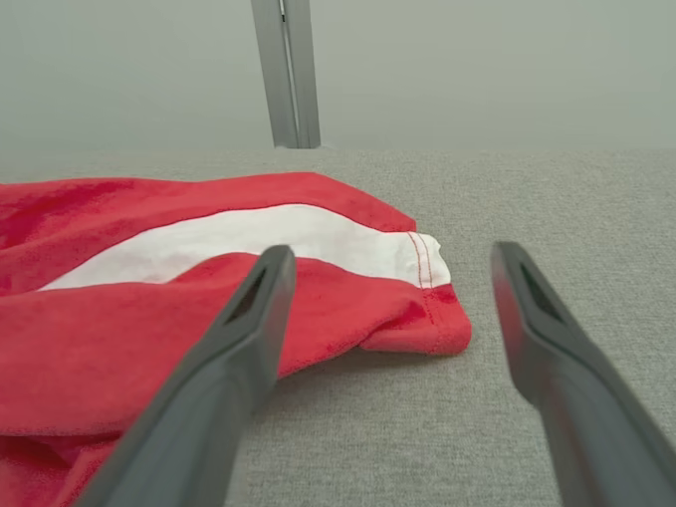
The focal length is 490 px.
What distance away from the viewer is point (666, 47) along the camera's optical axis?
61.7 cm

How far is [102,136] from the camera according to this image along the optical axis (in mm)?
798

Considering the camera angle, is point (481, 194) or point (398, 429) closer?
point (398, 429)

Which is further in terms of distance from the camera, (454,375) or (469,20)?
(469,20)

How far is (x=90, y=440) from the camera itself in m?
0.189

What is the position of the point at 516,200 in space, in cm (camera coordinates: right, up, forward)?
(13.0, 3.8, 34.9)

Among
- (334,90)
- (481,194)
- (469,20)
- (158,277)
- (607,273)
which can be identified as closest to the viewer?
(158,277)

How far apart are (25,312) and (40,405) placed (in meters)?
0.041

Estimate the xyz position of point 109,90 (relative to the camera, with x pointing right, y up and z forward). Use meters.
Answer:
(-0.345, 0.248, 0.750)

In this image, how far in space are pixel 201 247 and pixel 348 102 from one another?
21.63 inches

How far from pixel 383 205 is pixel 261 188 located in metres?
0.073

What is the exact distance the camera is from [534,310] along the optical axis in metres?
0.085

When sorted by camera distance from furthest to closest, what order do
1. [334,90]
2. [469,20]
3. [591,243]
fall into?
[334,90] > [469,20] > [591,243]

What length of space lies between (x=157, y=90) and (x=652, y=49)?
710 millimetres

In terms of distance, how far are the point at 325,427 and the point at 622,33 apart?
669 mm

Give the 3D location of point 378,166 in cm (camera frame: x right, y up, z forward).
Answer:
(3.5, 7.3, 40.8)

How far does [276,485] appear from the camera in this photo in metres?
0.196

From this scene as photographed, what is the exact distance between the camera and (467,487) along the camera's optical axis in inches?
7.46

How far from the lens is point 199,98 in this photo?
74.1 cm

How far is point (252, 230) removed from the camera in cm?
23.3

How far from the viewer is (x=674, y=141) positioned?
69.2 cm

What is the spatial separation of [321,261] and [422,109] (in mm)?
545

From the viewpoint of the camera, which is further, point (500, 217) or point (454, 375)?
point (500, 217)
